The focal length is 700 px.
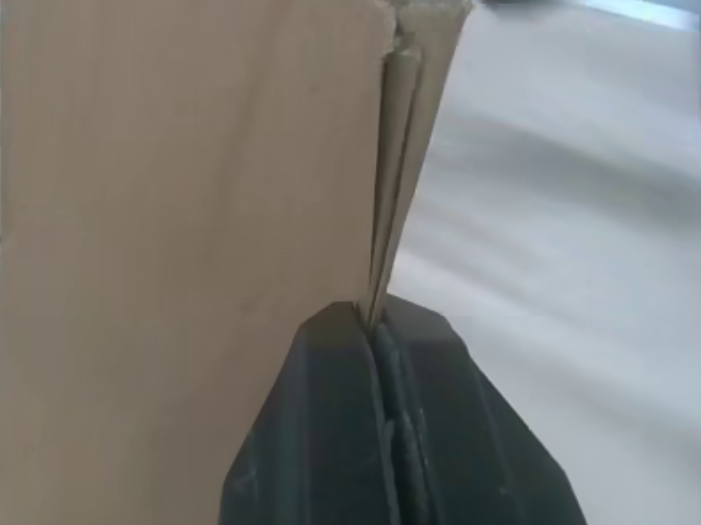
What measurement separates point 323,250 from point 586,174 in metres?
0.352

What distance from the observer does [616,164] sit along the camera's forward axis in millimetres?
433

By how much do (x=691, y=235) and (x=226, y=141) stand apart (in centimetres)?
33.4

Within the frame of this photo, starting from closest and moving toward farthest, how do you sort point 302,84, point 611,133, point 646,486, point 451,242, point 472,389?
point 472,389 < point 302,84 < point 646,486 < point 451,242 < point 611,133

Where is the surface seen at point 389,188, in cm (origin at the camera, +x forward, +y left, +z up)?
(8.5, -0.5, 0.9)

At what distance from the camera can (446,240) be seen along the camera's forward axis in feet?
1.094

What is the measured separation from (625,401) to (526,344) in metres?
0.042

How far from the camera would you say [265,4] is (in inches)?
4.09

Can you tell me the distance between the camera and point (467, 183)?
0.380 m

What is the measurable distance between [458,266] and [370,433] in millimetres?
258

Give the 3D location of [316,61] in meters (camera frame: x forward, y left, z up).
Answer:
(0.095, 0.005, 0.027)

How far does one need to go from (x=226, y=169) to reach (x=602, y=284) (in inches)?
9.98

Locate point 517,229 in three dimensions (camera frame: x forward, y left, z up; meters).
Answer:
(0.352, -0.082, 0.016)

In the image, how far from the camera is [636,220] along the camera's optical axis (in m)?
0.383

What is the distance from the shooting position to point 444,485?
0.061 metres

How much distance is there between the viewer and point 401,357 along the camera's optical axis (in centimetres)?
7.4

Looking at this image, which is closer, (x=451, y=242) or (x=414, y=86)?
(x=414, y=86)

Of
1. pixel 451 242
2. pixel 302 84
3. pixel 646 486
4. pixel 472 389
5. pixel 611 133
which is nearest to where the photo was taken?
pixel 472 389

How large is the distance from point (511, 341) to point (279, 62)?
207 mm

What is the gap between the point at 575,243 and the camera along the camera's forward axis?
35.2cm

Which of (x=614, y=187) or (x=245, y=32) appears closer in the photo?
(x=245, y=32)

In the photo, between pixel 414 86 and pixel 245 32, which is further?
pixel 245 32

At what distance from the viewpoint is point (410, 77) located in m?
0.082
